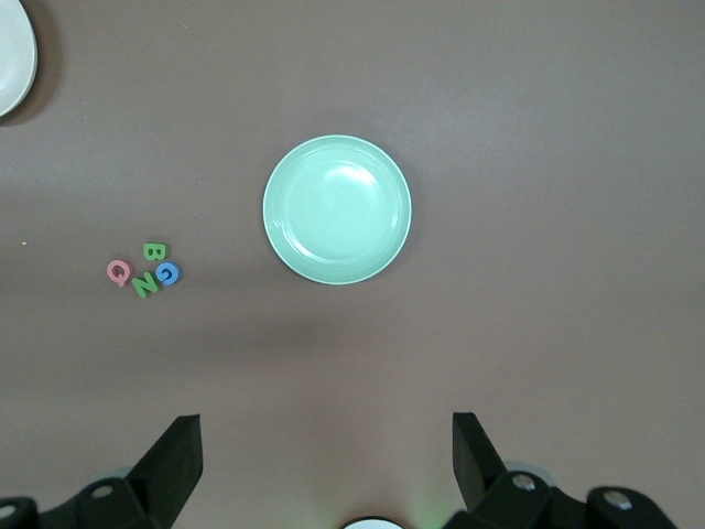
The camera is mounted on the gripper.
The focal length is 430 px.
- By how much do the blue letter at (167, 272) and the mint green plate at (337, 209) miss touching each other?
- 14.1 cm.
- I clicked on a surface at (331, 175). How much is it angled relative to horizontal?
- 1°.
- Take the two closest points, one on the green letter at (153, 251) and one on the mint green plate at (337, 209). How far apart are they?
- 15.0 cm.
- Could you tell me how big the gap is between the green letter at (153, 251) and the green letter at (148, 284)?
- 1.6 cm.
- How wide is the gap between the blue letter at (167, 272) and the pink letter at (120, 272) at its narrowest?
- 3.3 cm.
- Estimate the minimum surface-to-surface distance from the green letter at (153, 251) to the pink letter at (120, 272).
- 2.5 cm.
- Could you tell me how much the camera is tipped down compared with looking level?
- 81°.
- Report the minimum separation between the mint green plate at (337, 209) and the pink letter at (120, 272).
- 20.6 cm.
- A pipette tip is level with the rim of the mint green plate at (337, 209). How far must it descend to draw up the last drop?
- 2.0 cm.
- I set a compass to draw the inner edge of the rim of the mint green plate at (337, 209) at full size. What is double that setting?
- 18.6 cm.
